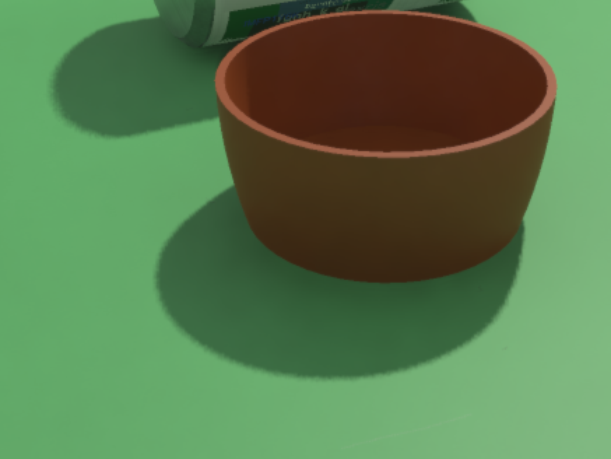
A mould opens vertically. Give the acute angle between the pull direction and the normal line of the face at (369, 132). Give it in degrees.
2
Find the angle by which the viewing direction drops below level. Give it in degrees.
33
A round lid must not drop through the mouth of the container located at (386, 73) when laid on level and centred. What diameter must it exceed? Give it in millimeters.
77
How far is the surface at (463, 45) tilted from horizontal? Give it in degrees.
87
